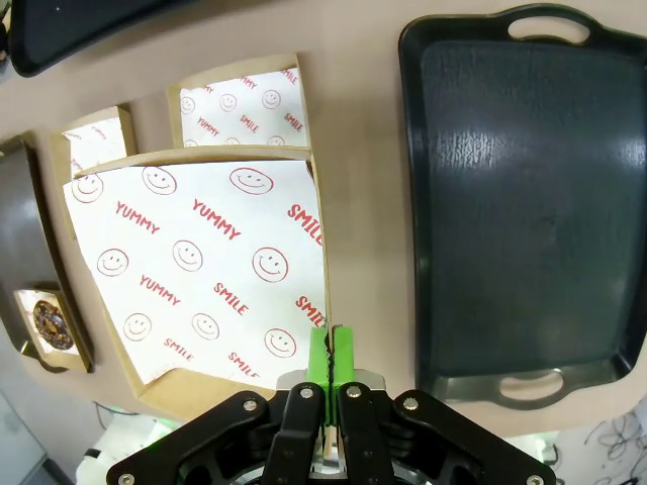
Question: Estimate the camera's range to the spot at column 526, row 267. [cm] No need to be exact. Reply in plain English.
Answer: About 33 cm from the camera.

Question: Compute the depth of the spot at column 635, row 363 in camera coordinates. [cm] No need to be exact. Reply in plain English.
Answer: It's roughly 32 cm from the lens.

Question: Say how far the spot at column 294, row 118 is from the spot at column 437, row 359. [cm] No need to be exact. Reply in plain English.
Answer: ~29 cm

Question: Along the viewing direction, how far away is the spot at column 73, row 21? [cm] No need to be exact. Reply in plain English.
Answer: Somewhere near 31 cm.

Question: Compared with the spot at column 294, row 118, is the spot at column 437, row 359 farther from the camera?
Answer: Yes.

